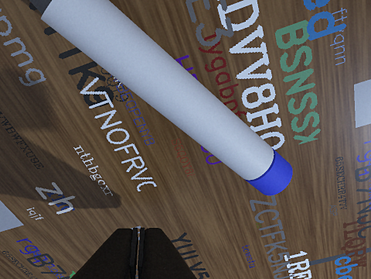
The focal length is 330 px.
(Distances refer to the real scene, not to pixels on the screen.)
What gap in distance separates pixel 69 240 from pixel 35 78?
8.4 centimetres

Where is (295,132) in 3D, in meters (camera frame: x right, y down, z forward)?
(0.042, -0.002, 0.126)

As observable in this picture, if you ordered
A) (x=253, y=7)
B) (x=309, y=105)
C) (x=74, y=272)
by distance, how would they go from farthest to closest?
(x=74, y=272), (x=309, y=105), (x=253, y=7)

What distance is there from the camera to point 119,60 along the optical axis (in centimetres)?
8.8

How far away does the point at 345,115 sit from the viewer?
12.3 centimetres

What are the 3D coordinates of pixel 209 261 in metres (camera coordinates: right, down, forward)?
(0.013, 0.063, 0.170)

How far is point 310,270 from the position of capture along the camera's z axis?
0.591 ft

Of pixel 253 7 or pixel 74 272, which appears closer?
pixel 253 7

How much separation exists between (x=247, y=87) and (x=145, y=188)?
60 mm

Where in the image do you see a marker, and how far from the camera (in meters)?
[166,88], 0.094 meters

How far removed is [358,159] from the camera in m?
0.14

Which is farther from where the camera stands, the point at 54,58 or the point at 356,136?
the point at 356,136

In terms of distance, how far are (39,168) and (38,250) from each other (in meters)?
0.05

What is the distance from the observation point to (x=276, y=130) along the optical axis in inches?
4.90

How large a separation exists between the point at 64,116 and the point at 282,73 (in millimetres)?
77

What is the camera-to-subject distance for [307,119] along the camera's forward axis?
0.12m

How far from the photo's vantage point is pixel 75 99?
0.365 feet

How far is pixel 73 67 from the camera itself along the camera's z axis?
0.343ft
